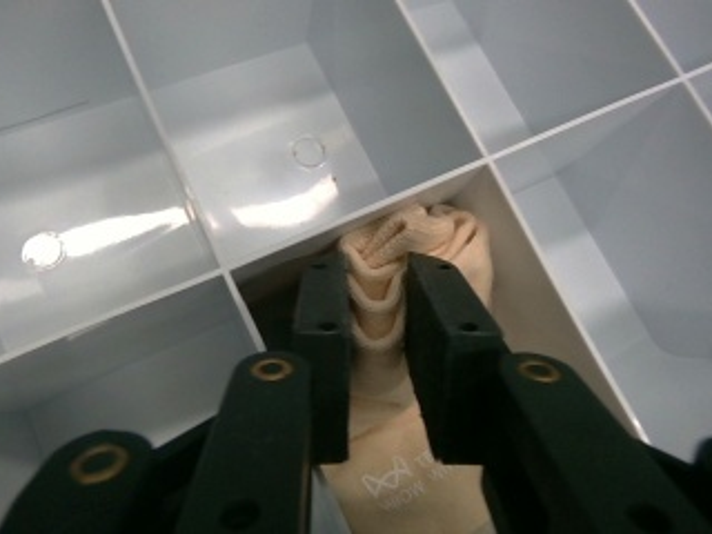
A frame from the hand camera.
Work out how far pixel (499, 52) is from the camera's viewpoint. 175 mm.
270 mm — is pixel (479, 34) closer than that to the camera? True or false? True.
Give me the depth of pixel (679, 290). 149 mm.
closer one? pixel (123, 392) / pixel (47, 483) Pixel (47, 483).
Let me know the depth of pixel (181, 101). 152 mm.
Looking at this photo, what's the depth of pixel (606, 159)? 152 mm.
